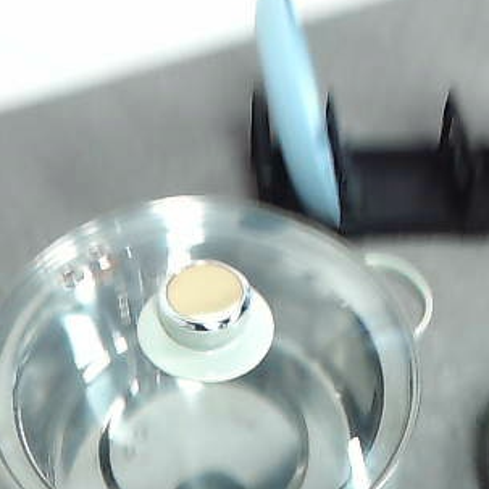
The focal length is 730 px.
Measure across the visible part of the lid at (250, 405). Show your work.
Physical span ≈ 23.8 cm
Edge pixels: (0, 307), (395, 463)
Span in the image = √((395 − 0)² + (463 − 307)²) = 425 px
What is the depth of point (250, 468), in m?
0.490
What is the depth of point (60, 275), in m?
0.438
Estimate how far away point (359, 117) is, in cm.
79.4
